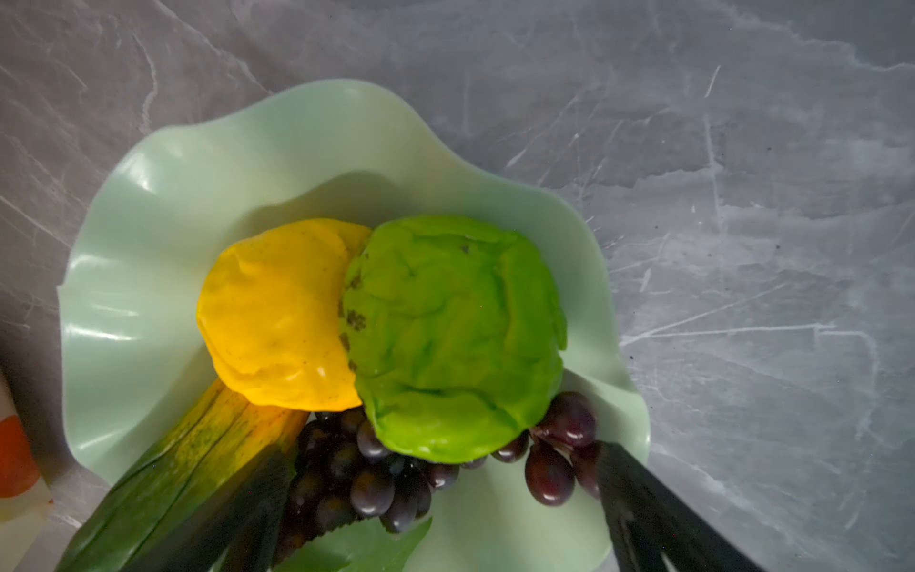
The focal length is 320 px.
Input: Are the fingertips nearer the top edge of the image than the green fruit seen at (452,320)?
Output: No.
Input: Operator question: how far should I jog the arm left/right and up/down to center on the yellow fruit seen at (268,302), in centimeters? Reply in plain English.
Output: Shift 5.5 centimeters to the left and 3.5 centimeters up.
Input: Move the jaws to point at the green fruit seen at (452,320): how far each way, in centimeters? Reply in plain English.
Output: Jog 0.3 centimeters to the right and 4.3 centimeters up.
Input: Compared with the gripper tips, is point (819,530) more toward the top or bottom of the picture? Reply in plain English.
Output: Point (819,530) is closer to the bottom edge than the gripper tips.
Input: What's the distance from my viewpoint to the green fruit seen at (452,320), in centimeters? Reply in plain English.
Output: Roughly 7.9 centimeters from the viewpoint.
